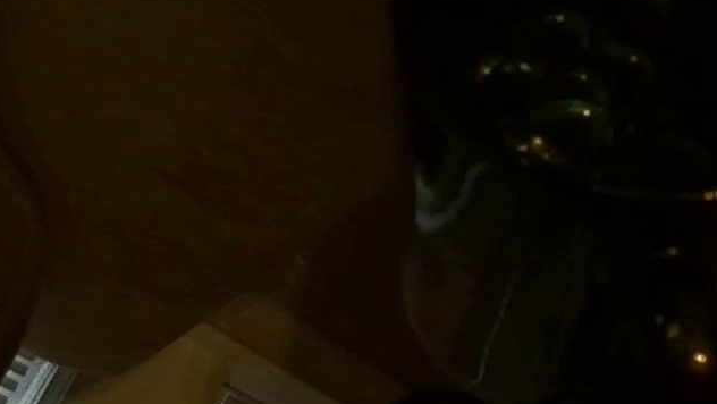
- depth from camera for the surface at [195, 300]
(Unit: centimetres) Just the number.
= 63.3
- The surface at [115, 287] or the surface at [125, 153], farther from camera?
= surface at [115, 287]
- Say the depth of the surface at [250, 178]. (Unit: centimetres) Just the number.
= 49.2
